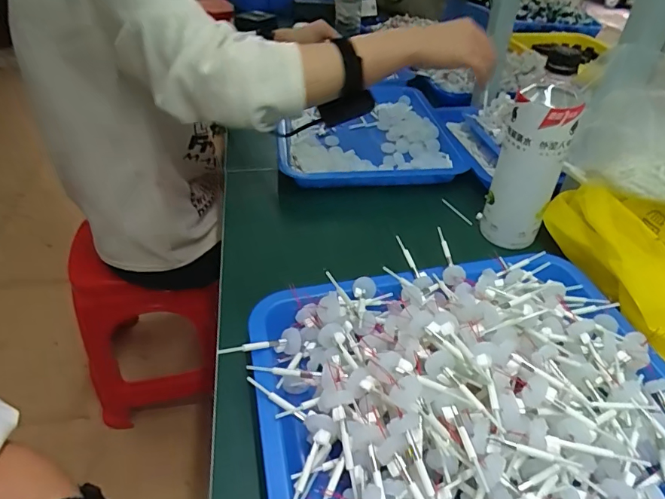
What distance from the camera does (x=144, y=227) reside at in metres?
0.822

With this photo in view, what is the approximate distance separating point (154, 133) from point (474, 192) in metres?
0.498

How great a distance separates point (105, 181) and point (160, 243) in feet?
0.439

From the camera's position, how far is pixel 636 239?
0.407 meters

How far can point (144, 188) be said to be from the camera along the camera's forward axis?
77.5 cm

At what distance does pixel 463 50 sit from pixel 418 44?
2.63 inches

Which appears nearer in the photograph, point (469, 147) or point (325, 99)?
point (325, 99)

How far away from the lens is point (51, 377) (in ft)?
4.587

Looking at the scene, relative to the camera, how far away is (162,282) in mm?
911

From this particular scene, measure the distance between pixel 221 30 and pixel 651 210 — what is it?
0.479 m

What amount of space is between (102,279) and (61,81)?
14.74 inches

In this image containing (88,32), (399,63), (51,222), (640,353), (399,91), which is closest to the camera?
(640,353)

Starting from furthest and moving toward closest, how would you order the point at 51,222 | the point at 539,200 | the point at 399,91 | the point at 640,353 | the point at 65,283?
the point at 51,222 → the point at 65,283 → the point at 399,91 → the point at 539,200 → the point at 640,353

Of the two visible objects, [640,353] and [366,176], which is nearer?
[640,353]

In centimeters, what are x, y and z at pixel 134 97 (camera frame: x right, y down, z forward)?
(-27.4, -21.2, 65.9)

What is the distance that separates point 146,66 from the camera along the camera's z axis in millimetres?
555

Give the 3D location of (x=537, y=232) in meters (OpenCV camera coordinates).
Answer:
(0.242, -0.020, 0.512)

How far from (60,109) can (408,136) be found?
0.538 m

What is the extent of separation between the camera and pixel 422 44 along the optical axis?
1.644 feet

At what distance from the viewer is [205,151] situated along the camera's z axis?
781mm

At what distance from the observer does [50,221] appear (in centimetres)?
174.9

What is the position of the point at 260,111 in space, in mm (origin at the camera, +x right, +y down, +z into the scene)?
(-74, -147, 488)

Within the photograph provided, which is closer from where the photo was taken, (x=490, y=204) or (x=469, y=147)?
(x=490, y=204)
